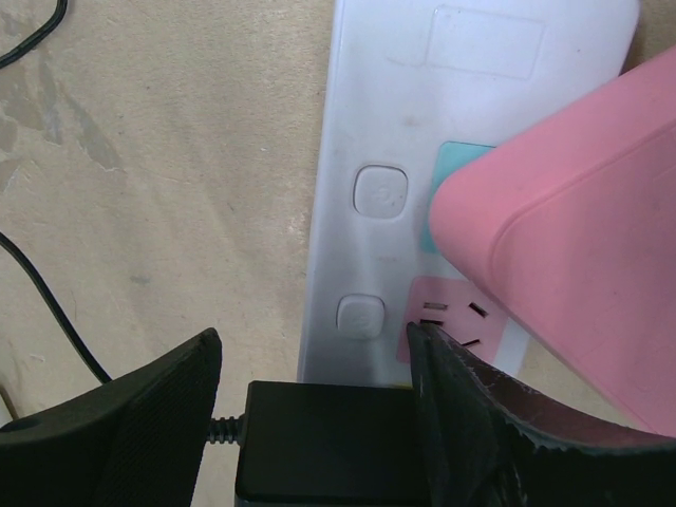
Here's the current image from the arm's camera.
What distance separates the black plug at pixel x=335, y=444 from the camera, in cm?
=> 12.9 centimeters, roughly.
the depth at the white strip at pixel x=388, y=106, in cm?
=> About 12.2 centimeters from the camera.
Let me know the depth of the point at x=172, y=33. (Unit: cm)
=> The point at x=172, y=33 sits about 16.9 centimeters away.
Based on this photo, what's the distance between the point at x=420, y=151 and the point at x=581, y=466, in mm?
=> approx 91 millimeters
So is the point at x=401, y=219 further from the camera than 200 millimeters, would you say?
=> No
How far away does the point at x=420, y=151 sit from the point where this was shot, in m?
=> About 0.125 meters from the camera.
